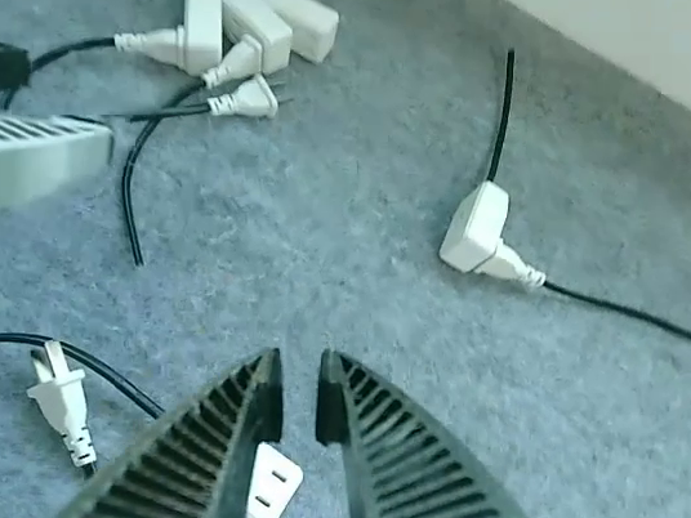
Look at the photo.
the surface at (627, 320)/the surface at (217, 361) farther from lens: the surface at (627, 320)
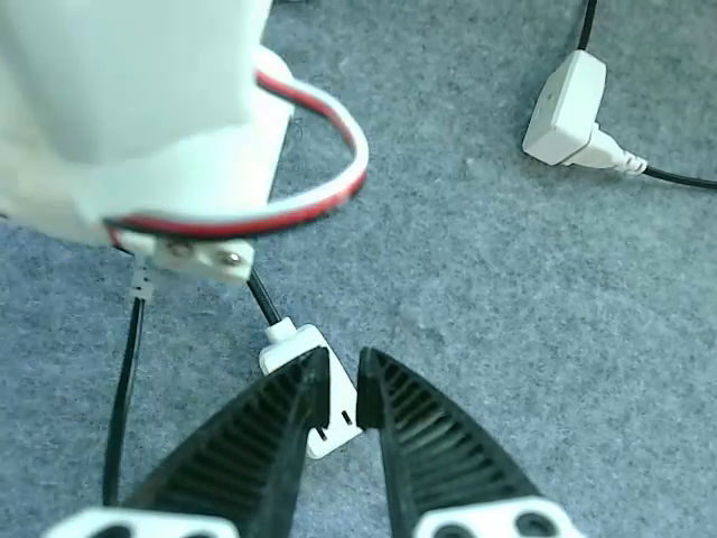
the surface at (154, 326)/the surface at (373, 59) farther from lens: the surface at (373, 59)
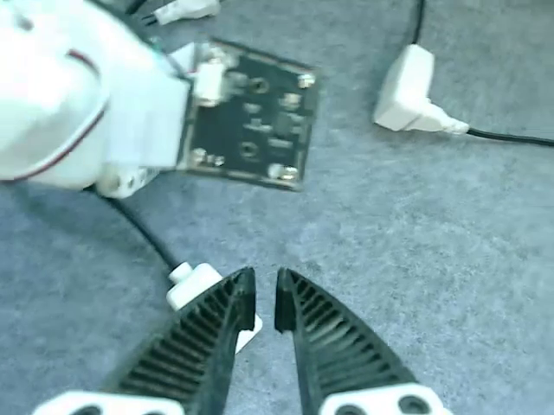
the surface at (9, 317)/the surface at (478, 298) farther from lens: the surface at (478, 298)
